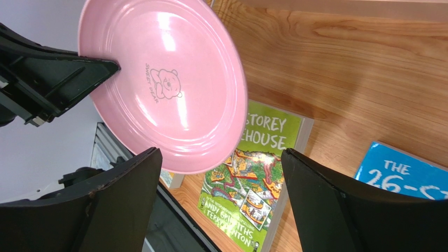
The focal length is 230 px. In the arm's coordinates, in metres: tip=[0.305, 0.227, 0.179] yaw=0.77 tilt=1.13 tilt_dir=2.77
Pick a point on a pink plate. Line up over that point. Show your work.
Pink plate: at (173, 79)
Spot straight below the gripper: (312, 147)
Offset right in the image ≈ -0.083 m
Offset up in the image ≈ 0.071 m
Image right, in the arm's axes = (cos(yaw), sin(yaw)) = (cos(0.77), sin(0.77)) = (0.718, 0.696)
Image up, in the arm's axes = (-sin(yaw), cos(yaw)) = (-0.696, 0.718)
Move = offset right × image right + offset up × image up = -0.083 × (0.718, 0.696) + 0.071 × (-0.696, 0.718) = (-0.109, -0.007) m
New position = tip + move = (0.305, 0.227) + (-0.109, -0.007) = (0.196, 0.220) m
Distance to move = √((-0.109)² + (-0.007)²) = 0.109 m
Lined up already (within 0.02 m)? 0.109 ≥ 0.02, so no
